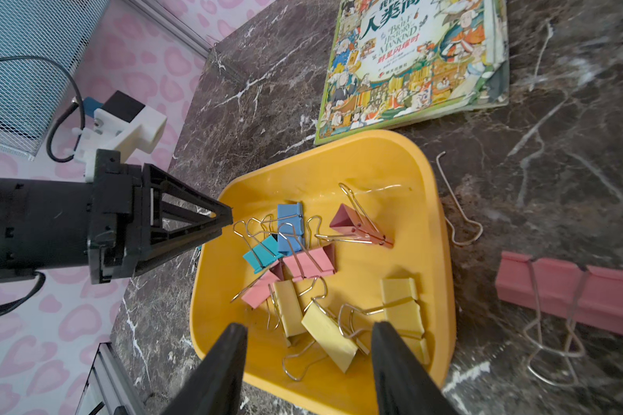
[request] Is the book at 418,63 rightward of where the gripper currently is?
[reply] yes
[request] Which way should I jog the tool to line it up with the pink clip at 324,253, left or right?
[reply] right
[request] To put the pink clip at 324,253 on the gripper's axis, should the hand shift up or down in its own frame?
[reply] down
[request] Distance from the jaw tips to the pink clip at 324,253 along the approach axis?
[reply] 128 millimeters
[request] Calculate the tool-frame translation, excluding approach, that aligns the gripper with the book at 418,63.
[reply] 105 millimeters to the right; 75 millimeters up
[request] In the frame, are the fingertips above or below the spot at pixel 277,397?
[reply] above
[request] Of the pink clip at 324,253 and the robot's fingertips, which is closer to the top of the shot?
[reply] the pink clip at 324,253
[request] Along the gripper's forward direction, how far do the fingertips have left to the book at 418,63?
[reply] 208 millimeters
